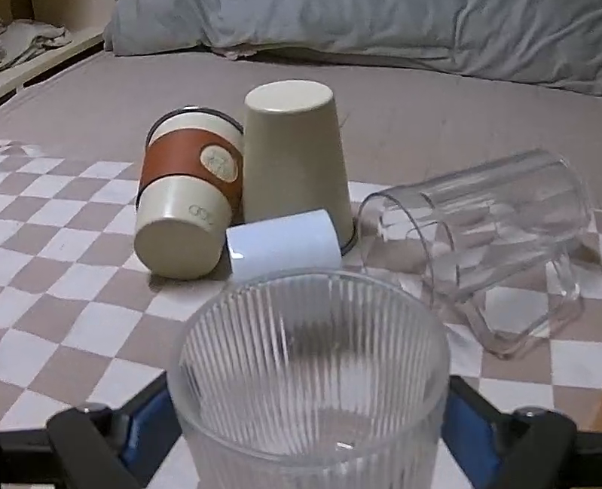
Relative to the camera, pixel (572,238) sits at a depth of 32 centimetres.
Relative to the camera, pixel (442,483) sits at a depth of 22 centimetres.
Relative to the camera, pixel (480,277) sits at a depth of 29 centimetres.
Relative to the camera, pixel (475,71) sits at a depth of 88 centimetres.
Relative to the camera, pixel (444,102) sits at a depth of 79 centimetres.
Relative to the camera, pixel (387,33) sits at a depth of 89 centimetres.
